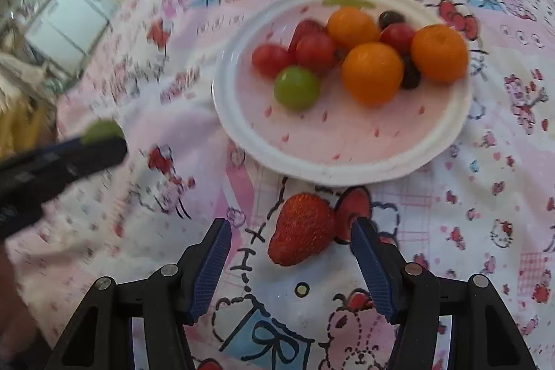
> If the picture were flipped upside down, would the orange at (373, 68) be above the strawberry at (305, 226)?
No.
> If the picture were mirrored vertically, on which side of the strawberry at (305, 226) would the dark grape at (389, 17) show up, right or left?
Right.
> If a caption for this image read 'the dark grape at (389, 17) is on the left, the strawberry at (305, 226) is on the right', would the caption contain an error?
Yes.
